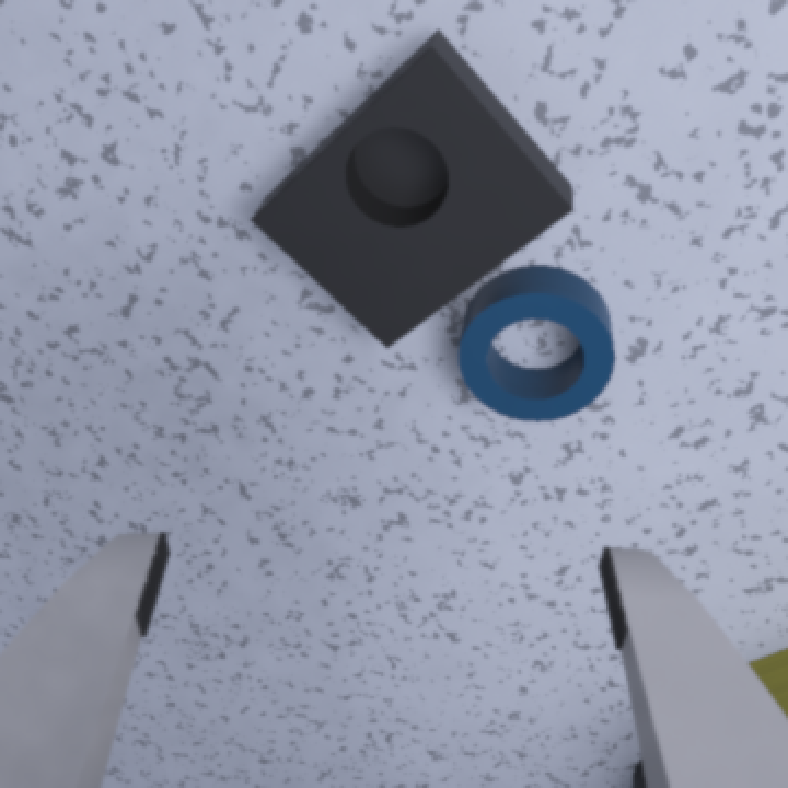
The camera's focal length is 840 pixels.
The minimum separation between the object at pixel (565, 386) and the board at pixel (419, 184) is 0.01 m.
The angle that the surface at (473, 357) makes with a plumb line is 90°.
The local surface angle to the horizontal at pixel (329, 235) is 0°.
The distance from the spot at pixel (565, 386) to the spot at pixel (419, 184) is 0.08 m.
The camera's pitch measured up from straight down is 37°.
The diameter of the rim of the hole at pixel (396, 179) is 0.03 m.
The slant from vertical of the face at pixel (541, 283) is 1°.
